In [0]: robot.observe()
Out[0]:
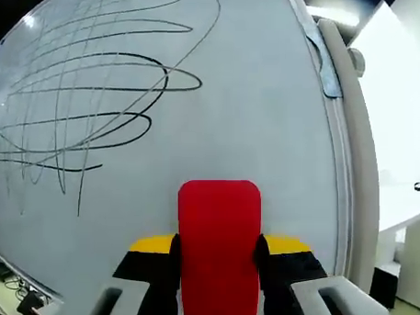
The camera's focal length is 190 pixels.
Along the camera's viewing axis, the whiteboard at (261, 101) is 15.3 cm out.
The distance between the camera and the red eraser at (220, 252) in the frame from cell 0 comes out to 9.9 cm.
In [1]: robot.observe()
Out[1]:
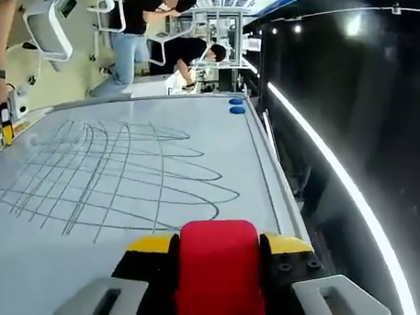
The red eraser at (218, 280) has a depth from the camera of 8.5 cm.
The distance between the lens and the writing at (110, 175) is 19.5 cm.
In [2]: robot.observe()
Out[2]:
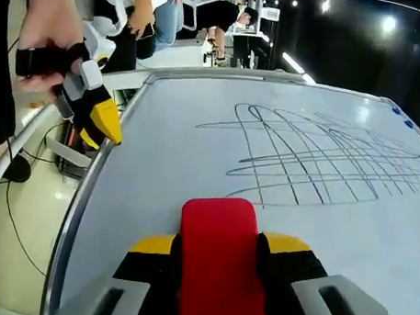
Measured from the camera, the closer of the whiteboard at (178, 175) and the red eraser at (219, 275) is the red eraser.
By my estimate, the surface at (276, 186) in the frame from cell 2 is 16.3 cm from the camera.
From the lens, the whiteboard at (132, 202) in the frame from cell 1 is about 16.3 cm away.
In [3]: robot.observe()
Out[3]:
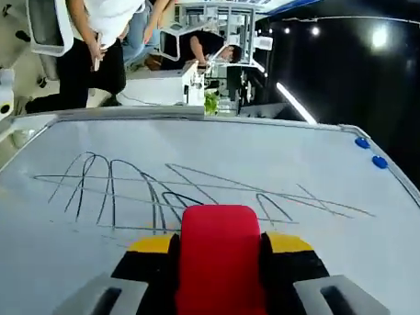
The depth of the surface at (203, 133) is 25.3 cm.
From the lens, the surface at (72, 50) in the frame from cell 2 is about 14.7 cm away.
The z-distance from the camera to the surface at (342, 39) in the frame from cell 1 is 163.4 cm.
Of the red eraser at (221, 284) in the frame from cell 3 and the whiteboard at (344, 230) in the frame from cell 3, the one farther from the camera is the whiteboard.
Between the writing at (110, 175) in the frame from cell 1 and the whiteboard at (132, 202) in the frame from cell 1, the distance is 5.6 cm.
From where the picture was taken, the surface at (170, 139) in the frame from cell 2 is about 20.8 cm away.
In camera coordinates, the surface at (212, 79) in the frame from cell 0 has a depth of 15.9 cm.
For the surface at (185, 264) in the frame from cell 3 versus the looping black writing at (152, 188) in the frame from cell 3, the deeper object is the looping black writing at (152, 188) in the frame from cell 3.
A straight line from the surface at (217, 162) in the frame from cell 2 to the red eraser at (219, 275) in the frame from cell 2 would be 10.9 cm long.
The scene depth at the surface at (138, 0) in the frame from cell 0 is 18.7 cm.
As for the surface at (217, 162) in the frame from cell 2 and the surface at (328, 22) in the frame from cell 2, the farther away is the surface at (328, 22) in the frame from cell 2.
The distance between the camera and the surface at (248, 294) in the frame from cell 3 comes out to 7.9 cm.
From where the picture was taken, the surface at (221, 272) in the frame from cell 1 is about 8.8 cm away.
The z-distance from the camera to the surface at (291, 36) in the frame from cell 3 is 336.1 cm.
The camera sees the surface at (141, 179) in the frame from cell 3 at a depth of 17.8 cm.
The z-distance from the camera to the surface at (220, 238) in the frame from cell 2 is 10.8 cm.
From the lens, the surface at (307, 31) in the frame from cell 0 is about 15.8 cm away.
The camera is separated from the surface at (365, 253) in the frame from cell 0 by 10.6 cm.
